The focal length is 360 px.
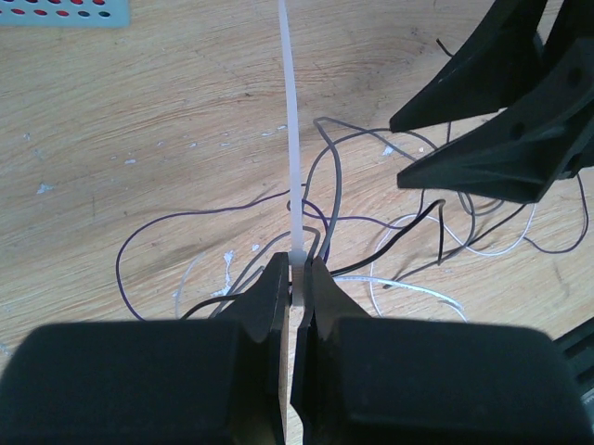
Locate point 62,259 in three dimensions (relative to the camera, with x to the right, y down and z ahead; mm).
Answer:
(-182, 27, 279)

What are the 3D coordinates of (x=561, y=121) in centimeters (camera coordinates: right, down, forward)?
(11.2, -4.3, 15.2)

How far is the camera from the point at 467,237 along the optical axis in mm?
361

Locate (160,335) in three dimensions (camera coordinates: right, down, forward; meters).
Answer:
(-0.013, 0.010, 0.034)

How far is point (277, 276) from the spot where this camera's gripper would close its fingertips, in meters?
0.04

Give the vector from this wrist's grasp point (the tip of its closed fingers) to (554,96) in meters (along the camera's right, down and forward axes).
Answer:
(0.114, -0.071, 0.001)

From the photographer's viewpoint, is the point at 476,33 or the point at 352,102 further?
the point at 352,102

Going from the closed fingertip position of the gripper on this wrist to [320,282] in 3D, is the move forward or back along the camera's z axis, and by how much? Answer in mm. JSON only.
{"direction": "back", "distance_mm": 40}

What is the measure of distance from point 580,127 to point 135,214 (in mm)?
291

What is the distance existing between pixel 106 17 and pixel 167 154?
0.12 meters

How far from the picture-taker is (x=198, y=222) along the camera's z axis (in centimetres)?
30.4

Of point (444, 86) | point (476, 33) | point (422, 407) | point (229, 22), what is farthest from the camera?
point (229, 22)

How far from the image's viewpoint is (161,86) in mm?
307

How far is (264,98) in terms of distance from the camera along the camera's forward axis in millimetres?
327

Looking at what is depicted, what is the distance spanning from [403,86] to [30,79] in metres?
0.33

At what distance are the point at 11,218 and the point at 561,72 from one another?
35.4 cm

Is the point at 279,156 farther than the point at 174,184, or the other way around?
the point at 279,156

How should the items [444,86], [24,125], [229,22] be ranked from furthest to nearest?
[229,22] > [24,125] > [444,86]

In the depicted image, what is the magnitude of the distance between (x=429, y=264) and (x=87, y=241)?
0.30 m

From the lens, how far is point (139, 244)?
292 mm

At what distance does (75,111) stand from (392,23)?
30.5 cm

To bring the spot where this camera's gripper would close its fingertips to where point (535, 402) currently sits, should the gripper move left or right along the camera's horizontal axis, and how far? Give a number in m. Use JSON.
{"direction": "right", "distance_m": 0.026}

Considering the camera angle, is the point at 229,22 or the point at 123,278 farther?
the point at 229,22

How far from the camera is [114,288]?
0.936 ft

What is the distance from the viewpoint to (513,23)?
7.27 inches

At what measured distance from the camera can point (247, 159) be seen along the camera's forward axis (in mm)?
319

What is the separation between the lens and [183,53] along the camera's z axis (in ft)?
1.03
